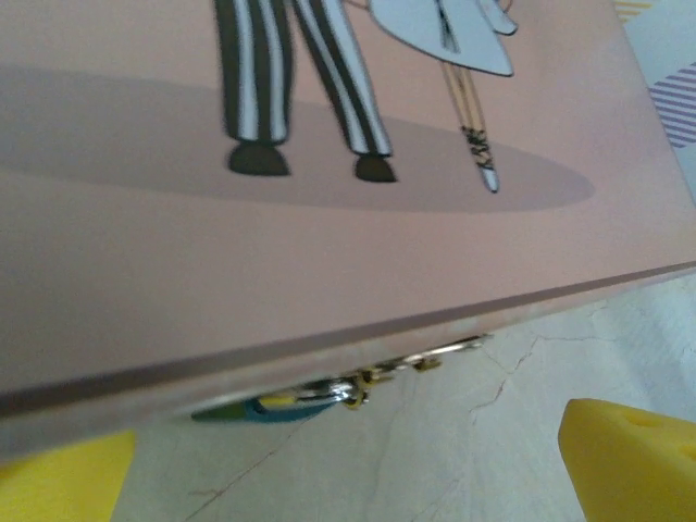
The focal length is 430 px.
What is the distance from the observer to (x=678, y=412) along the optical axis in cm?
28.6

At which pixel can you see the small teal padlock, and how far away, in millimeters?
[252,411], 119 millimeters

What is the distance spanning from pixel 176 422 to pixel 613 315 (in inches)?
10.68

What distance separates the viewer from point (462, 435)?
164mm

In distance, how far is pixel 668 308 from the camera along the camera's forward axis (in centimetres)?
33.3

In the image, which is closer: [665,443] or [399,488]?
[665,443]

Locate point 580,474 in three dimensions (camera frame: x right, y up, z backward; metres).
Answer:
(0.049, -0.044, -0.087)

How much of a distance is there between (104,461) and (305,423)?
57 millimetres

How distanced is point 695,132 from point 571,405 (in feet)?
1.940

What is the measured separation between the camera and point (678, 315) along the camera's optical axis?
341mm

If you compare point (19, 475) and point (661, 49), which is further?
point (661, 49)

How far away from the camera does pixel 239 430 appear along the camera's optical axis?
0.116 metres

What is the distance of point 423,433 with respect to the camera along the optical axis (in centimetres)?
15.3

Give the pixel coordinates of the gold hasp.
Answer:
[435, 357]

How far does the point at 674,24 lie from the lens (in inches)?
19.97

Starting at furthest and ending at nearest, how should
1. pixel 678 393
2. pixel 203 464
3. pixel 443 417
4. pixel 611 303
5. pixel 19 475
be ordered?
pixel 678 393 → pixel 611 303 → pixel 443 417 → pixel 203 464 → pixel 19 475

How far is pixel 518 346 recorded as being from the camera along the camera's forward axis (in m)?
0.201

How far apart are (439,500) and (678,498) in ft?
0.326

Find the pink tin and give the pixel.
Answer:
(327, 250)

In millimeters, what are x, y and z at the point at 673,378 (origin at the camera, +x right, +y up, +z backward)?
(235, -82, -298)
